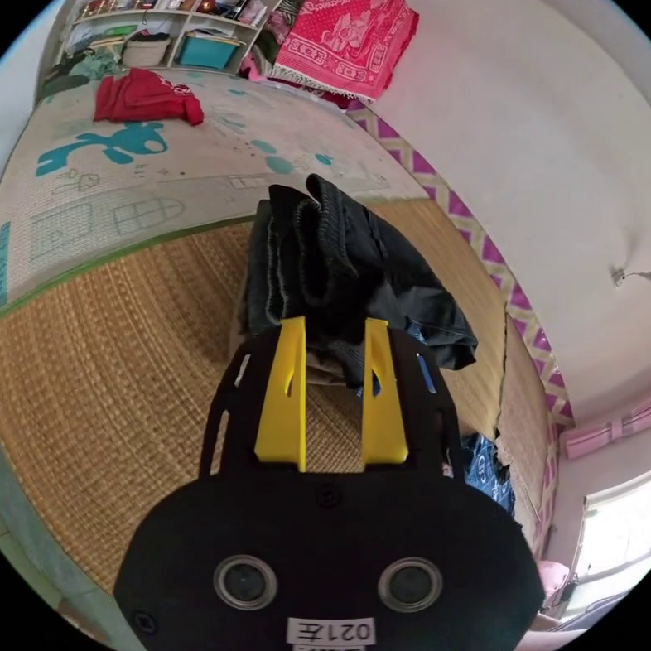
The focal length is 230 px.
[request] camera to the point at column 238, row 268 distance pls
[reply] About 34.4 centimetres from the camera.
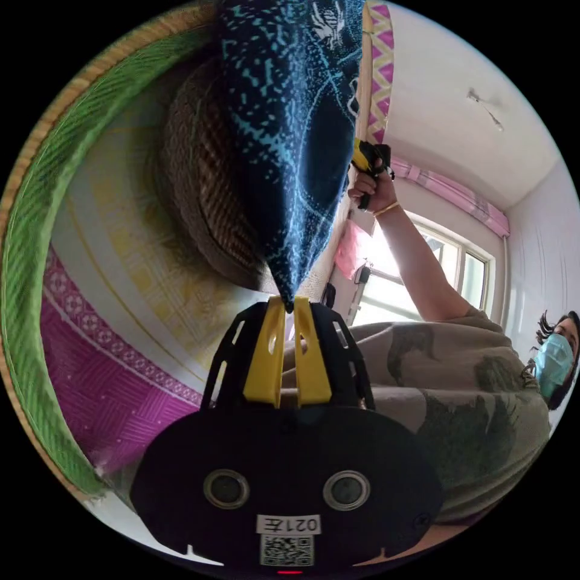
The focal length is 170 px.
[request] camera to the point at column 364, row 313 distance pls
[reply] About 162.3 centimetres from the camera.
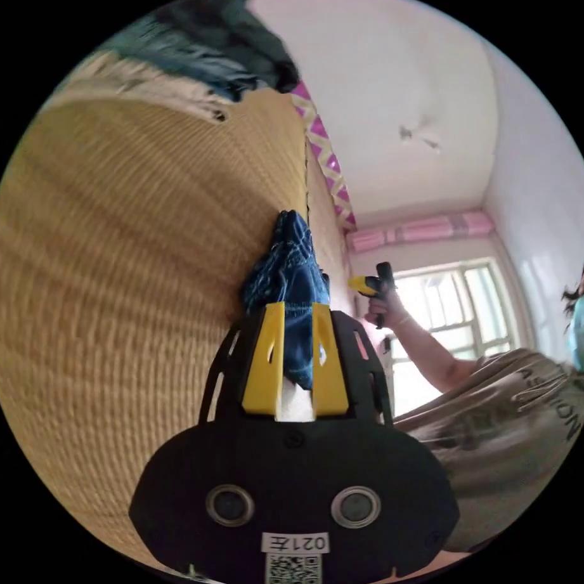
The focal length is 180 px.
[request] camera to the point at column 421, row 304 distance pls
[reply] About 171.3 centimetres from the camera.
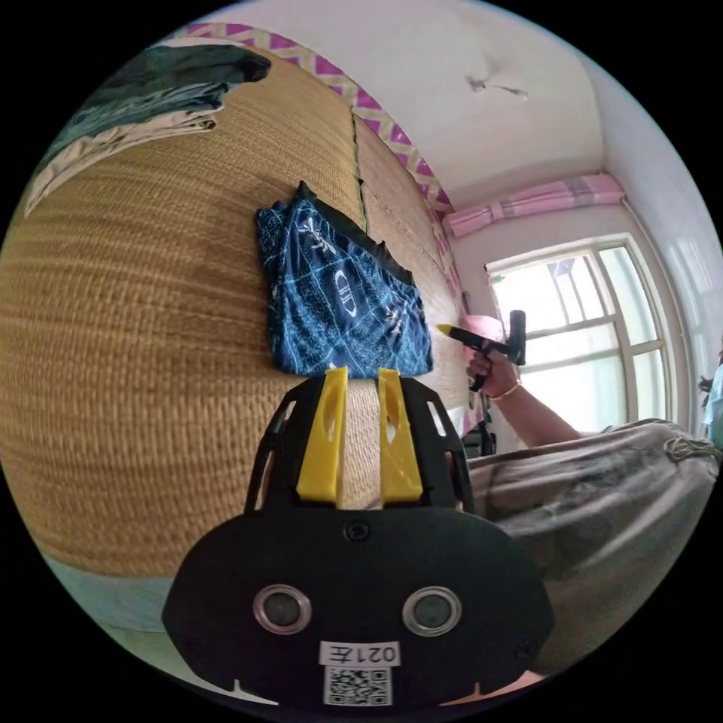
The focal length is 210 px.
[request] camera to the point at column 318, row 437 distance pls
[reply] About 8.0 centimetres from the camera.
